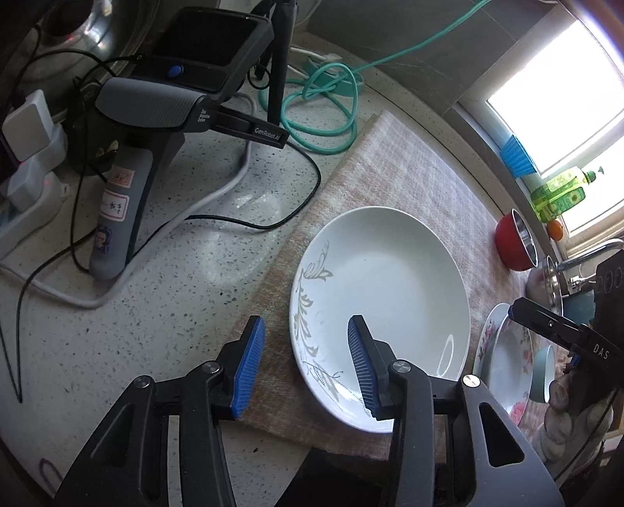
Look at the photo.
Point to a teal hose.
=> (323, 105)
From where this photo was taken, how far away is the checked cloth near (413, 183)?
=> 0.271 meters.
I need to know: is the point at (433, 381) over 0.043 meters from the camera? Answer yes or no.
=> Yes.
